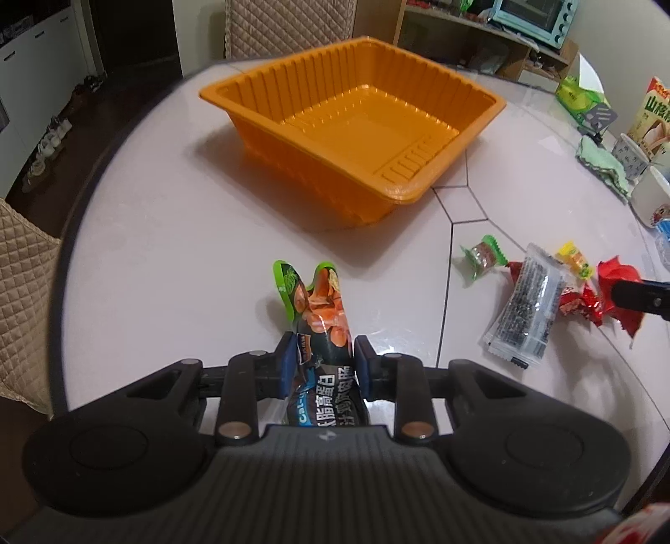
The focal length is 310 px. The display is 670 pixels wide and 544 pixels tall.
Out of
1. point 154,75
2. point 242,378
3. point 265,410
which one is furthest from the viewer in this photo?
point 154,75

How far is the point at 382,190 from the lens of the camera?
0.17m

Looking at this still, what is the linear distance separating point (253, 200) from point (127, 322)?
142 millimetres

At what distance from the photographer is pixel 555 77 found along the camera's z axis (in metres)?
0.93

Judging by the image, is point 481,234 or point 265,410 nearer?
point 265,410

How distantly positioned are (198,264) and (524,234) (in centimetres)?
29.8

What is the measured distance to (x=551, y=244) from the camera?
0.869 feet

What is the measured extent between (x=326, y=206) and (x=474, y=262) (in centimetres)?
12.8

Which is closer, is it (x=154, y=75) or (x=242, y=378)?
(x=242, y=378)

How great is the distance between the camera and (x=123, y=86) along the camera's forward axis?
181.1 cm

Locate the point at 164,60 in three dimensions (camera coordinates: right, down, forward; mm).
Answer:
(-1432, -1803, 2029)

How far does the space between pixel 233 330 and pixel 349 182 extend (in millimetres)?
125

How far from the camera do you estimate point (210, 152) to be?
0.29 meters

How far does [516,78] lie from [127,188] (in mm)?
1381

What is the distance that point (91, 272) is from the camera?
203 mm

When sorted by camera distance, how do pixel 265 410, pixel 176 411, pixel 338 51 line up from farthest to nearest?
pixel 338 51 > pixel 265 410 > pixel 176 411

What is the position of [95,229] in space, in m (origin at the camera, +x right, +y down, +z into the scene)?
(-0.211, -0.032, 0.226)

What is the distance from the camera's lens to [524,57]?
85.1 centimetres

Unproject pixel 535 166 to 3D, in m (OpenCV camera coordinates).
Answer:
(0.281, -0.132, 0.338)

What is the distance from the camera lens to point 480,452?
4.8 cm

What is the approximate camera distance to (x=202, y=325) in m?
0.19

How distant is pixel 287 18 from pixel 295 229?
0.96m

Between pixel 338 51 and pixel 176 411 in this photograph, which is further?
pixel 338 51
